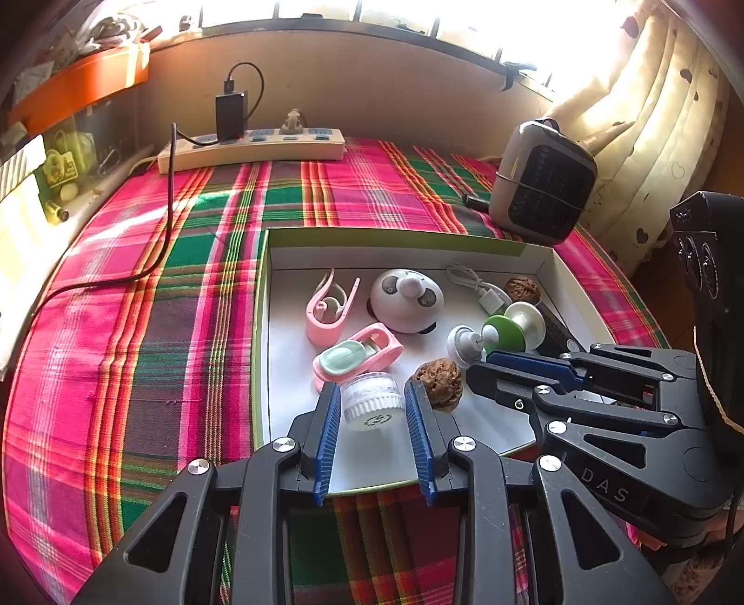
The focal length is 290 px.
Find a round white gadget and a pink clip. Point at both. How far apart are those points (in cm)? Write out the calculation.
Round white gadget: at (370, 398), depth ≈ 11.5 cm
Pink clip: at (324, 307), depth ≈ 15.2 cm
Offset across the image ≈ 4.6 cm
Depth offset = 15.2 − 11.5 = 3.7 cm
Straight-line distance = √(offset across the image² + depth offset²) = √(4.6² + 3.7²) = 5.9 cm
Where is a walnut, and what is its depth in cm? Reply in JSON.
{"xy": [440, 374], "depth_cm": 12.8}
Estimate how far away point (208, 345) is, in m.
0.14
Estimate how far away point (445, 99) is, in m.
0.41
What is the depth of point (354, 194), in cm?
27.0
